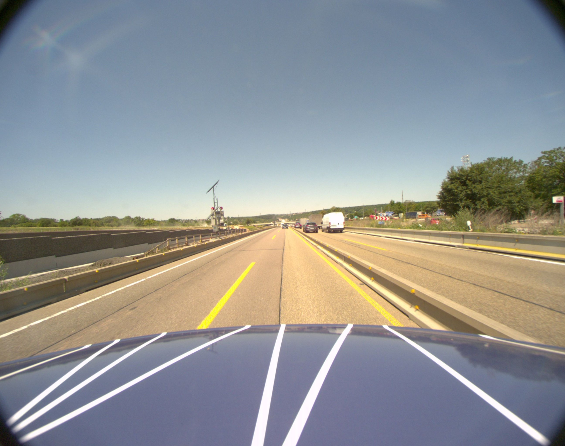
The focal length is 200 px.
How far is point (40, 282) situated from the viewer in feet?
39.0

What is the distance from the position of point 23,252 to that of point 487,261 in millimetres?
47752

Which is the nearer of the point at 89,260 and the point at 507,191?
the point at 507,191

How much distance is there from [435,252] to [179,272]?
37.9 ft

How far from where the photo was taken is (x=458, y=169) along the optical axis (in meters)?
30.0

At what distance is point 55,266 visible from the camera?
30605mm

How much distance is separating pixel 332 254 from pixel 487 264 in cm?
525

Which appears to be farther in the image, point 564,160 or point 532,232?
point 564,160

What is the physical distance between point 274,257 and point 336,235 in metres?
14.7

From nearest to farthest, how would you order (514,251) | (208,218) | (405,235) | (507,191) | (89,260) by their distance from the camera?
(514,251) < (405,235) < (208,218) < (507,191) < (89,260)

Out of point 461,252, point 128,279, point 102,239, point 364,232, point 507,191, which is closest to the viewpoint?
point 128,279

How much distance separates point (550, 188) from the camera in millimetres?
43106

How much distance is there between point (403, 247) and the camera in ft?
38.3

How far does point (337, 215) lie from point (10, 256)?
43143 millimetres

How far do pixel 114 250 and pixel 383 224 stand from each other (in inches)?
1966

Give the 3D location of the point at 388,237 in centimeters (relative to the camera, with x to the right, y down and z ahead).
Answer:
(904, 102, 1711)

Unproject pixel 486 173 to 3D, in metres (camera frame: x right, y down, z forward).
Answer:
(28.92, -7.33, 28.25)

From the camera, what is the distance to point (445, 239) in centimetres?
1107

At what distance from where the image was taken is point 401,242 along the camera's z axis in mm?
14273

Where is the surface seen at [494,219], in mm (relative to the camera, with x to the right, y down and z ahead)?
(10565, -297, 9947)

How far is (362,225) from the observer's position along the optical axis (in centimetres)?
2557

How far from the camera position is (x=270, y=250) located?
40.3ft

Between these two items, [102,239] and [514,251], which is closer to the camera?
[514,251]
